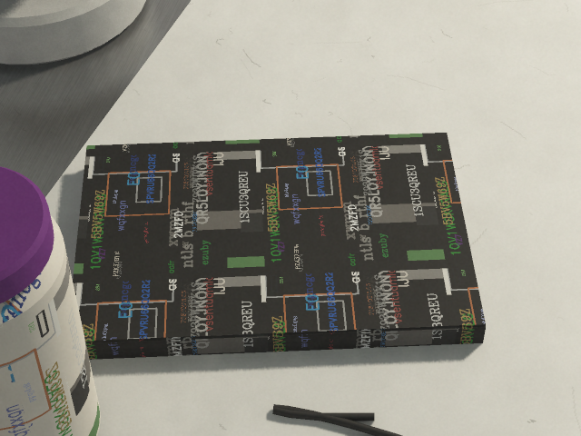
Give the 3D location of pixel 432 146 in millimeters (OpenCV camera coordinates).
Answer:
(76, -38, 639)

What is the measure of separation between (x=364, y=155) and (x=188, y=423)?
18.2 centimetres

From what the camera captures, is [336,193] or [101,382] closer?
[101,382]

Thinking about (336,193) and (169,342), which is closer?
(169,342)

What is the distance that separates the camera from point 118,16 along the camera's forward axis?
71.9 cm

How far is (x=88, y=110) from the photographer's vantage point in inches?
26.96

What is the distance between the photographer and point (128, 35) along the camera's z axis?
0.732 metres

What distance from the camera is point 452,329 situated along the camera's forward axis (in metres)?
0.556

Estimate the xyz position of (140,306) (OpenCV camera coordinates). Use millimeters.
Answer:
(-71, 42, 564)

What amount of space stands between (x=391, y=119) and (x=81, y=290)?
209mm

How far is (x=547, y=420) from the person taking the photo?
0.535 m

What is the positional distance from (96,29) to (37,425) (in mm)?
307

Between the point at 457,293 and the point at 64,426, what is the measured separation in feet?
0.646

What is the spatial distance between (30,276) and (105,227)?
0.571 feet

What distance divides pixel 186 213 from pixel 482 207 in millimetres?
155

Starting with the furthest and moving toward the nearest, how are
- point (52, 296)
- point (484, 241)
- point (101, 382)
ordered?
point (484, 241) → point (101, 382) → point (52, 296)

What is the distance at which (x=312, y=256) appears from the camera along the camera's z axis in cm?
58.6

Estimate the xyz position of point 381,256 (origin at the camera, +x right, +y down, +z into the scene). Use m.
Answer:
(0.045, 0.019, 0.585)

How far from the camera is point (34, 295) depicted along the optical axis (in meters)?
0.432

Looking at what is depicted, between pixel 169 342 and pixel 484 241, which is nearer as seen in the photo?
pixel 169 342

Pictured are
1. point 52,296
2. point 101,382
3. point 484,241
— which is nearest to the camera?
point 52,296

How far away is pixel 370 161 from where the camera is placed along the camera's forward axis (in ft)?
2.073

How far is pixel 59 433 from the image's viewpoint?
487 millimetres
